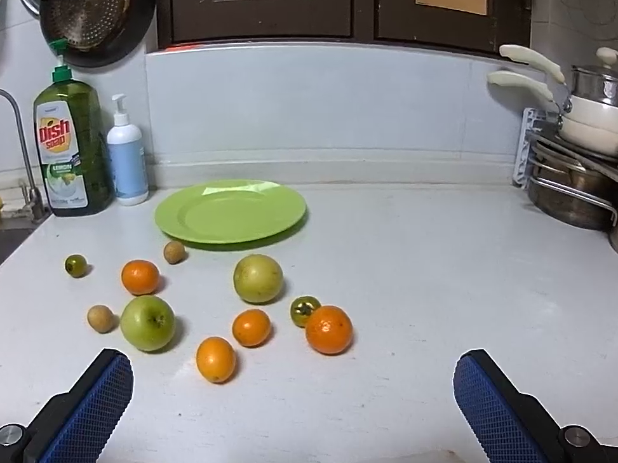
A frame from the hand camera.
Which way would a fan aimed from the small orange fruit @ (328,329) at the dish soap bottle @ (67,108) push the air, left or right as seen by the camera?
A: right
B: left
B
Scanning this photo from top to bottom, which do you reach first, the small orange fruit @ (328,329) or the dish soap bottle @ (67,108)?
A: the dish soap bottle
B: the small orange fruit
A
To touch the dish soap bottle @ (67,108), would the camera have to travel farther than the small orange fruit @ (328,329) is from it?
A: no
B: yes
B
Someone ordered these by distance from the lens, farthest first: the small orange fruit @ (328,329), then the dish soap bottle @ (67,108). Is that correct or wrong?
A: correct
B: wrong
B
If this photo were placed immediately to the left of another photo, would the dish soap bottle @ (67,108) be closer to the join than to this photo's outer edge?
A: yes
B: no
B
